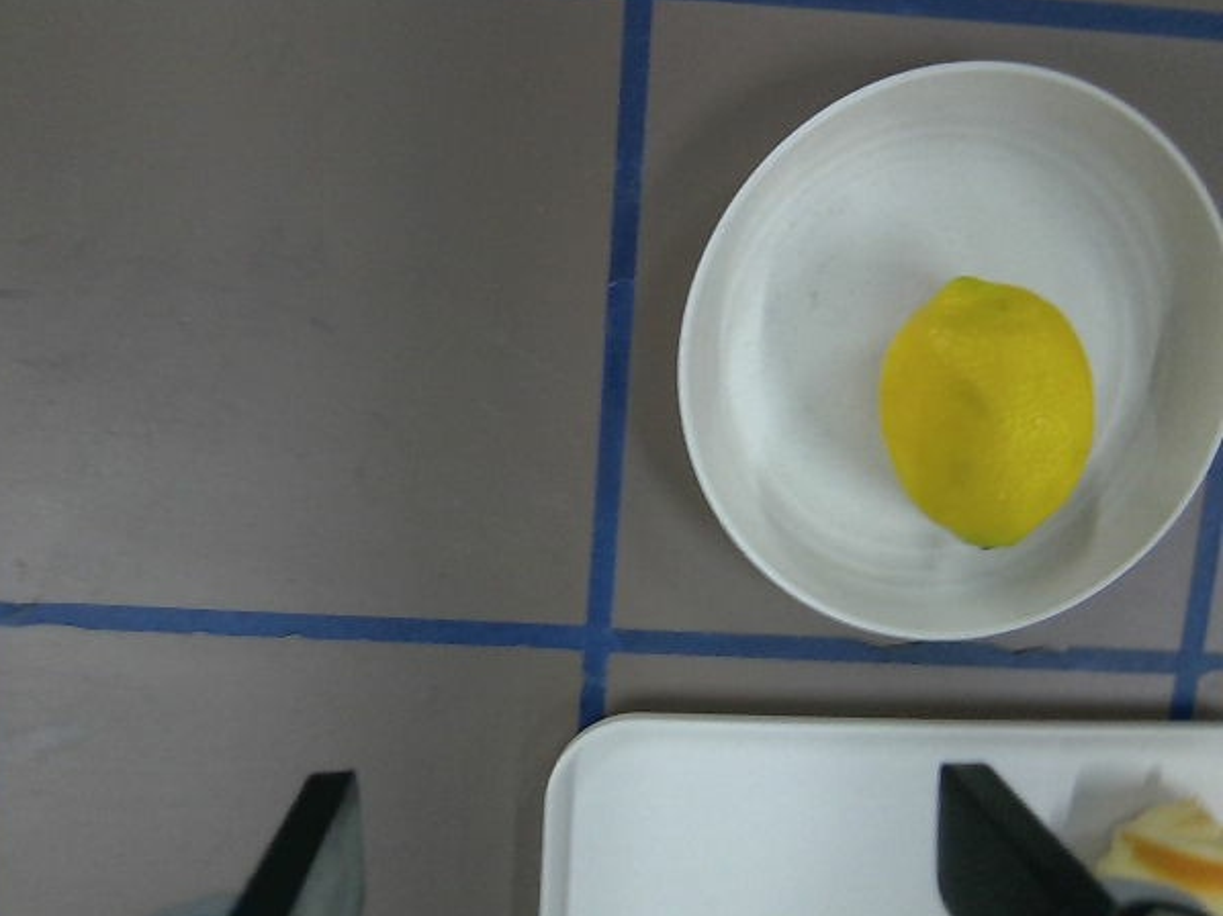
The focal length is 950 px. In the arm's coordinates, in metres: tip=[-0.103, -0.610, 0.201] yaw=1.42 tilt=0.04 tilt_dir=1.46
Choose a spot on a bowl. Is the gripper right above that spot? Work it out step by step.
Bowl: pixel (1011, 172)
Where the gripper would land: (586, 549)
Error right in the image ≈ 0.153 m
Error up in the image ≈ 0.133 m
Image right, in the arm's axes = (cos(yaw), sin(yaw)) = (cos(1.42), sin(1.42)) = (0.150, 0.989)
Image up, in the arm's axes = (-sin(yaw), cos(yaw)) = (-0.989, 0.150)
Move = error right × image right + error up × image up = 0.153 × (0.150, 0.989) + 0.133 × (-0.989, 0.150) = (-0.109, 0.171) m
New position = tip + move = (-0.103, -0.610) + (-0.109, 0.171) = (-0.212, -0.439) m
Distance to move = √((-0.109)² + 0.171²) = 0.203 m
Lined up (within 0.02 m)? 0.203 ≥ 0.02, so no
